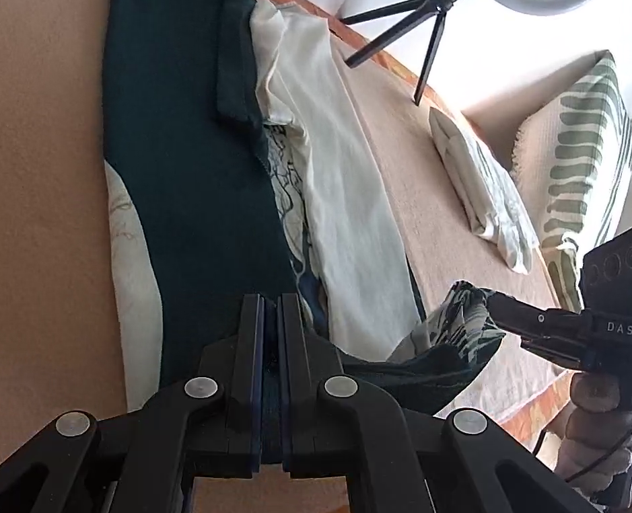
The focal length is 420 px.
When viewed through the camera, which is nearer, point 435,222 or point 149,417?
point 149,417

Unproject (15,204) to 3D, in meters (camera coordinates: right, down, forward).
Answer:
(-0.141, -0.020, 0.156)

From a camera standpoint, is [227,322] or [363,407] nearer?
[363,407]

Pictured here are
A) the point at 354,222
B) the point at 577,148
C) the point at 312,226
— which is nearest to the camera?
the point at 312,226

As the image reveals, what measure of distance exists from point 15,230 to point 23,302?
0.04m

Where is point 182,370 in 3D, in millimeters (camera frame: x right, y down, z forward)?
(-58, 53, 176)

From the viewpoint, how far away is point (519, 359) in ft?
1.52

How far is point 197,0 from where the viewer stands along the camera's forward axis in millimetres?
320

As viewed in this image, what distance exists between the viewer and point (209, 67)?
0.946 feet

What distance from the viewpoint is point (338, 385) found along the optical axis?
0.267 feet

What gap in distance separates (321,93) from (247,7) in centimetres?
11.5

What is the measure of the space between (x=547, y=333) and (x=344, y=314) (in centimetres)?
14.2

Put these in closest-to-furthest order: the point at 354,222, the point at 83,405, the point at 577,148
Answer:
the point at 83,405 → the point at 354,222 → the point at 577,148

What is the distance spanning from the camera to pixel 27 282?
149 millimetres

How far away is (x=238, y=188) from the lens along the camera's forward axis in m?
0.25

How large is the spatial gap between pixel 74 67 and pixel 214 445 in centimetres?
24.5

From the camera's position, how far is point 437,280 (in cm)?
39.1

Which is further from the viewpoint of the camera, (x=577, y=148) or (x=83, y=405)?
(x=577, y=148)

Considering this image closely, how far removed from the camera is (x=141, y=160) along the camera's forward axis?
0.20 metres

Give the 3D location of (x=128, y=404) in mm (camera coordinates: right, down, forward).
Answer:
(-77, 66, 157)

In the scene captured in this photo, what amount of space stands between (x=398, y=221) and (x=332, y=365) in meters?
0.31

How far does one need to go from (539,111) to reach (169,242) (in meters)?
1.01

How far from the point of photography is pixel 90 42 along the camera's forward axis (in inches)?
8.85
